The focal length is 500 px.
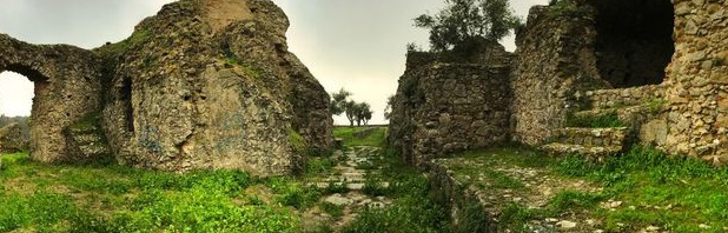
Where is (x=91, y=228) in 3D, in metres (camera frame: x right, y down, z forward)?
(-4.33, 1.78, 7.85)

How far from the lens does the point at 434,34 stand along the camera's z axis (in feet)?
99.4

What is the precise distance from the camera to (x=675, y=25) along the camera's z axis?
756 centimetres

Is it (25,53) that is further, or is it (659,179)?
(25,53)

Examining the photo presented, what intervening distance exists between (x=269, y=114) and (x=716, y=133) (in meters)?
9.21

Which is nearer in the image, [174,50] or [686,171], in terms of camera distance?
[686,171]

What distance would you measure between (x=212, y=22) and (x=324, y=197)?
1101 cm

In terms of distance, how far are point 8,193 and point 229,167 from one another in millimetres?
4567

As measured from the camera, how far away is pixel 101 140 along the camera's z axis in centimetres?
1506

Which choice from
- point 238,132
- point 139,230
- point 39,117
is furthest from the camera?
point 39,117

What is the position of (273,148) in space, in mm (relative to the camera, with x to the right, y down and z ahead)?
(-2275, 814, 12551)

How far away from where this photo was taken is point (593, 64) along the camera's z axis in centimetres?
1126

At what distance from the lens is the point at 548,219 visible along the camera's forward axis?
575cm

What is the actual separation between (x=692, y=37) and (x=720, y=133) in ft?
4.74

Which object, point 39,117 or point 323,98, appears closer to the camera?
point 39,117

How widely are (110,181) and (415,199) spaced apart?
7.03m

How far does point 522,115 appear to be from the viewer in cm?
1317

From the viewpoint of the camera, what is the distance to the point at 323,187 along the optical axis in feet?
38.8

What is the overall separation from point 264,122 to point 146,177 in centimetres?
306

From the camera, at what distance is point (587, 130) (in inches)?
354

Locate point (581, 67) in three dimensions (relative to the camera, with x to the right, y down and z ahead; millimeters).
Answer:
(4756, -1074, 11038)

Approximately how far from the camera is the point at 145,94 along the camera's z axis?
13.3 meters

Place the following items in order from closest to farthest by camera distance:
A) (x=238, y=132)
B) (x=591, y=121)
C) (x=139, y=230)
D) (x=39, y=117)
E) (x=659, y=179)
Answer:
1. (x=659, y=179)
2. (x=139, y=230)
3. (x=591, y=121)
4. (x=238, y=132)
5. (x=39, y=117)
